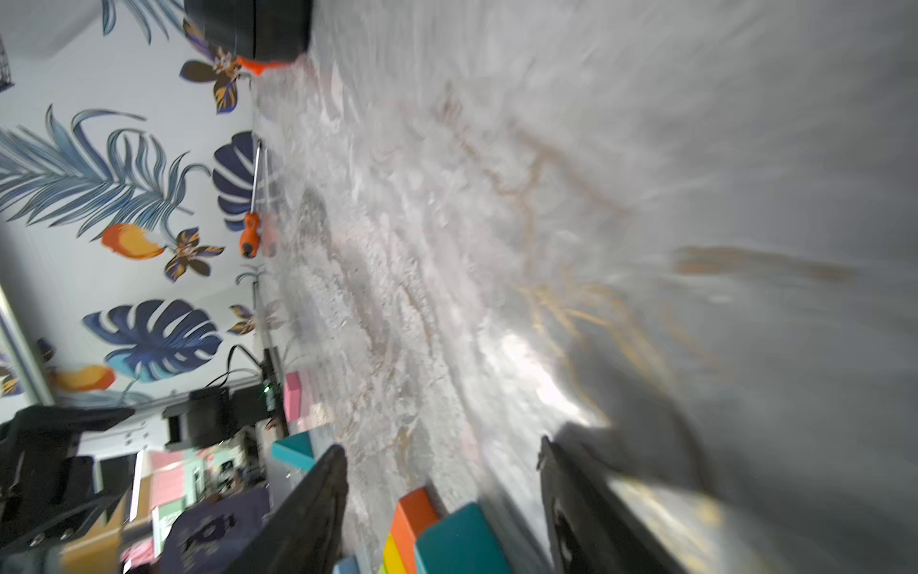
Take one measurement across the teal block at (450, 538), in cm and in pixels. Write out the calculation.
Physical span ≈ 2.9 cm
Edge pixels: (418, 538), (496, 538)
Apparent span = 496 − 418 = 78 px
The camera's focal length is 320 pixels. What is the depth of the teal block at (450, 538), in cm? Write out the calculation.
Depth = focal length × physical span / apparent span = 320 × 2.9 / 78 = 11.9 cm
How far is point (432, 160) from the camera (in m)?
0.130
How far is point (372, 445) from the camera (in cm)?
21.1
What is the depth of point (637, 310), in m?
0.073
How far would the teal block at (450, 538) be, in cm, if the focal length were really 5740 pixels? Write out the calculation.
Depth = focal length × physical span / apparent span = 5740 × 2.9 / 78 = 213.4 cm
